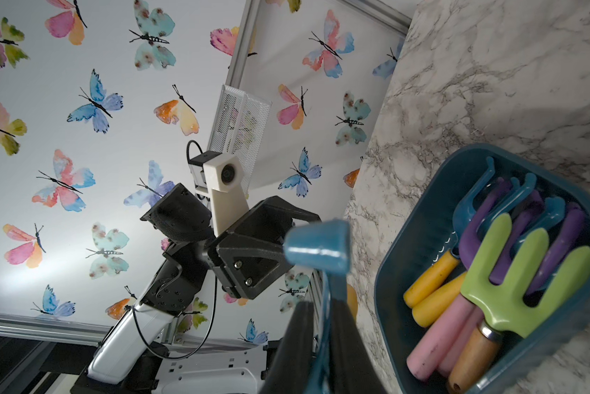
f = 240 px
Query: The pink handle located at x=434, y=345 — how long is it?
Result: about 9.8 centimetres
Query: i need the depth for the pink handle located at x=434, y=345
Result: about 25.2 centimetres
